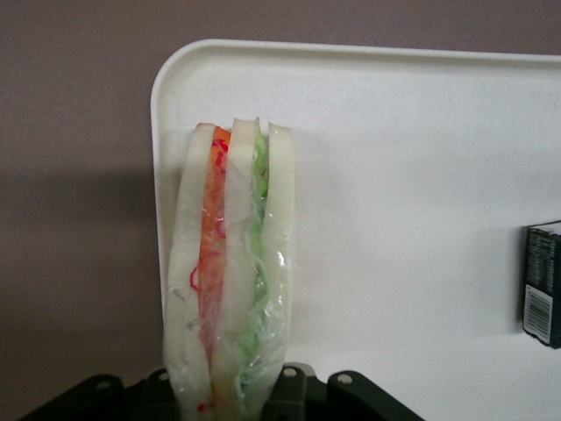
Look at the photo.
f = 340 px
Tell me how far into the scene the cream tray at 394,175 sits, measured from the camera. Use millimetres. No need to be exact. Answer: 203
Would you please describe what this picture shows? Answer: A wrapped sandwich with red and green fillings is held by a black gripper over a white tray, with part of a small dark box at the right edge.
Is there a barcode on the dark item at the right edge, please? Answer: Yes, there is a barcode on it.
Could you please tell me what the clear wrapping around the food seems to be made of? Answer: It seems to be made of thin, transparent plastic.
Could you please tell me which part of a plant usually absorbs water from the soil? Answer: The roots
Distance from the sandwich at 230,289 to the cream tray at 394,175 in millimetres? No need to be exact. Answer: 136
